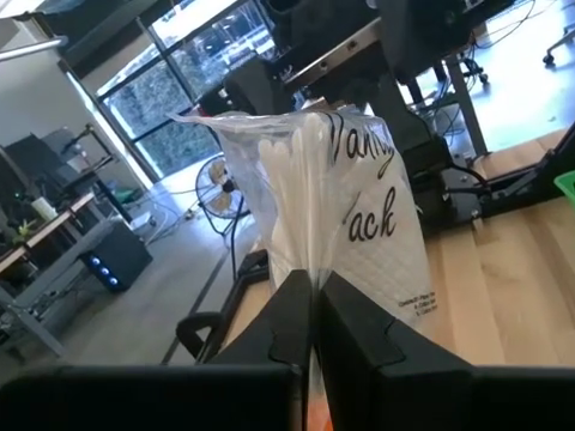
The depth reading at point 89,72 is 4.84 meters.
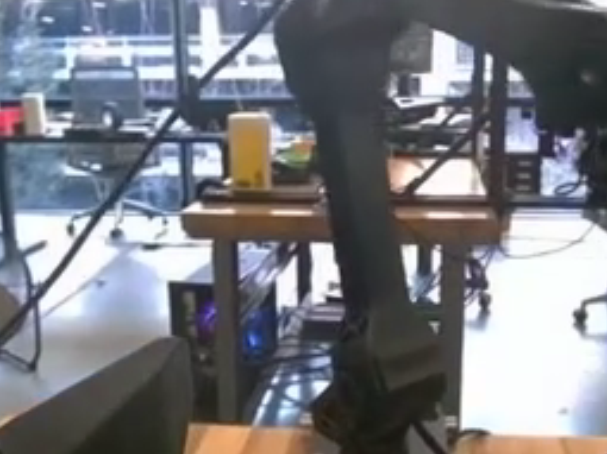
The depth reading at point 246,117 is 2.06 meters.
